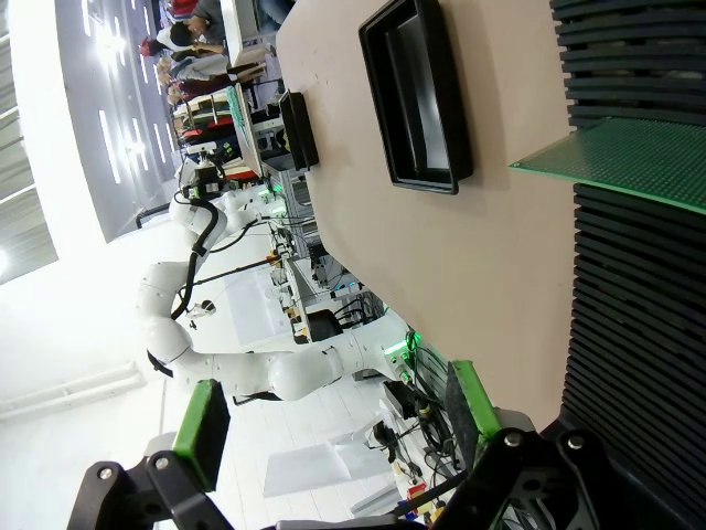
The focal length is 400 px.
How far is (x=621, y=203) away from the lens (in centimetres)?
18.2

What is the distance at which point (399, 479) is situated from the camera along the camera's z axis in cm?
130.0

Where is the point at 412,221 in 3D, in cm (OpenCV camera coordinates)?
(7.4, -6.7, 50.6)

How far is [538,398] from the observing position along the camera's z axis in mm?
343

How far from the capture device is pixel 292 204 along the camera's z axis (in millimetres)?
2528

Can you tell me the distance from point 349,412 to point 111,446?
2.480 m

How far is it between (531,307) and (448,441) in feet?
2.668

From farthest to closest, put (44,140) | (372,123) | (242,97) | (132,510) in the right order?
1. (44,140)
2. (242,97)
3. (372,123)
4. (132,510)

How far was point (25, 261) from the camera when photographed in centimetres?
332.3

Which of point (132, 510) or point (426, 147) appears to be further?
point (426, 147)

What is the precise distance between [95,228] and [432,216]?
415.1 centimetres

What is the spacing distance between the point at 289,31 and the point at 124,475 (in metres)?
0.884

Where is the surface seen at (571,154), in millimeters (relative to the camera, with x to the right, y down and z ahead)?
(92, -50, 146)

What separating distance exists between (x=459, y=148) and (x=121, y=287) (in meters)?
4.362

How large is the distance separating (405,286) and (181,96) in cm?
532.6

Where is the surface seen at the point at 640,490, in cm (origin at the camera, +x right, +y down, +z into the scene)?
(19.6, 14.9, 19.4)

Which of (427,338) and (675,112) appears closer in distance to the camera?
(675,112)

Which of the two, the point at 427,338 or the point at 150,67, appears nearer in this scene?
the point at 427,338

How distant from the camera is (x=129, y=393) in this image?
405.3 centimetres

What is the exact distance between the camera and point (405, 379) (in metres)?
1.061

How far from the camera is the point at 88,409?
3762 mm

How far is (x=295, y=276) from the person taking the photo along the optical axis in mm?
2750

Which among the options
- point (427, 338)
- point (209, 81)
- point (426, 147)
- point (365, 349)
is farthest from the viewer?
point (209, 81)
